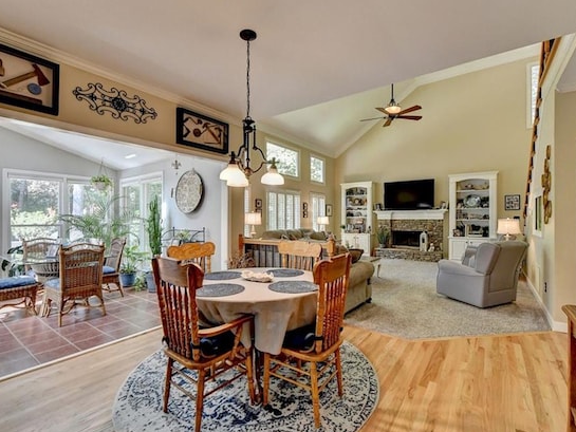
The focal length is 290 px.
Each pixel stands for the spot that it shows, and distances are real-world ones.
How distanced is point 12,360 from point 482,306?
220 inches

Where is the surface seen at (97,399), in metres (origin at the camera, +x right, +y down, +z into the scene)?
(-1.41, 1.36, 2.09)

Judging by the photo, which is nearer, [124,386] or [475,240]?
[124,386]

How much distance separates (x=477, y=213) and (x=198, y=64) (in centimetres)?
829

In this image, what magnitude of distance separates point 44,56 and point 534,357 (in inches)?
208

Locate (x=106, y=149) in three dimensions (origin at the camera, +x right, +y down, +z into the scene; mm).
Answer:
(-3768, -1378, 5837)

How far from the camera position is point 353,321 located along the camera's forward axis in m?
3.71

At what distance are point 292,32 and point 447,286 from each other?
433cm

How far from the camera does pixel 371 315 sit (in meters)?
3.94

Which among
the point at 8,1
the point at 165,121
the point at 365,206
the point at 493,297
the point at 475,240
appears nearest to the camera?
the point at 8,1

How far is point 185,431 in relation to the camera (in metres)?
1.80

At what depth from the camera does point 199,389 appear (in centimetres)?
179

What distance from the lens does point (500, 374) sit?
2.52 metres

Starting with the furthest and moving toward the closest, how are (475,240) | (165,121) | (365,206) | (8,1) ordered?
(365,206)
(475,240)
(165,121)
(8,1)

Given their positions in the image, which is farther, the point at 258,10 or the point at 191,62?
the point at 191,62

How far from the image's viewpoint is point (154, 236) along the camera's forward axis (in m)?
5.08

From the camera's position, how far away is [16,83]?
7.63 feet

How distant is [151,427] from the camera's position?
183cm

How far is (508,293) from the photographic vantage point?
4.46 metres

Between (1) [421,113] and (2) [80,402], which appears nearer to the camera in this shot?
(2) [80,402]

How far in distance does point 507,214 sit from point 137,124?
28.5 feet

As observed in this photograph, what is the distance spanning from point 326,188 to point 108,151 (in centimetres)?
631

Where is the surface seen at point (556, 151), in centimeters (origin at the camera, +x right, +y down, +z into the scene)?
(313, -76, 348)
